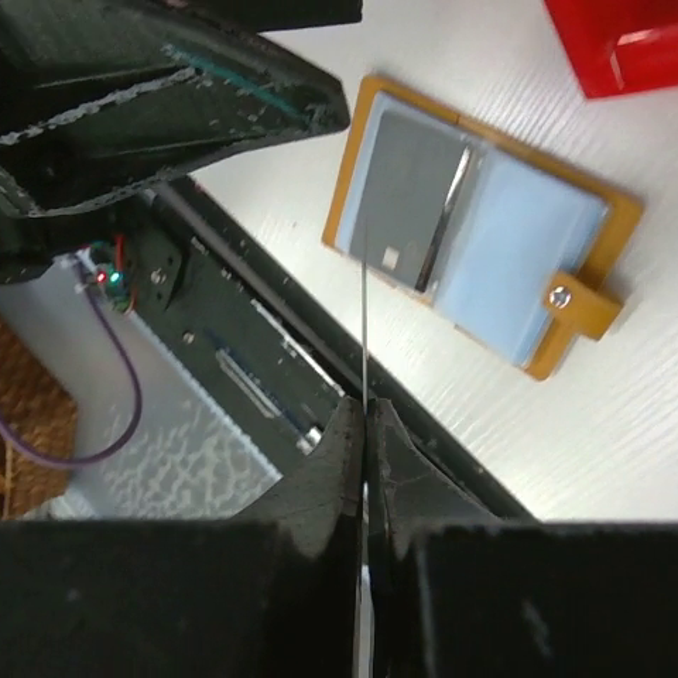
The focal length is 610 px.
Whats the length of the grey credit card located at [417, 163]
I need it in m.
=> approximately 0.083 m
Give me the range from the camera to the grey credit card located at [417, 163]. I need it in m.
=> approximately 0.318 m
